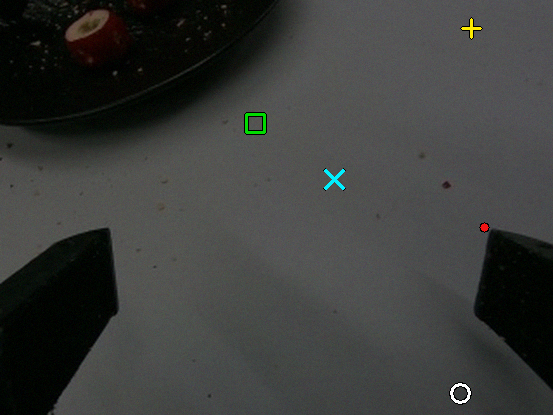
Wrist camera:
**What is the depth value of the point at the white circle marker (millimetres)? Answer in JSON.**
{"result_mm": 100}

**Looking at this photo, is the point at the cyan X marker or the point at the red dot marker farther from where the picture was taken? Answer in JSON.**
{"result": "point at the cyan X marker"}

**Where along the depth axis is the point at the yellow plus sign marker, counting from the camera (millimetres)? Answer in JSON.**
{"result_mm": 178}

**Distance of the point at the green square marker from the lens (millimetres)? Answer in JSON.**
{"result_mm": 168}

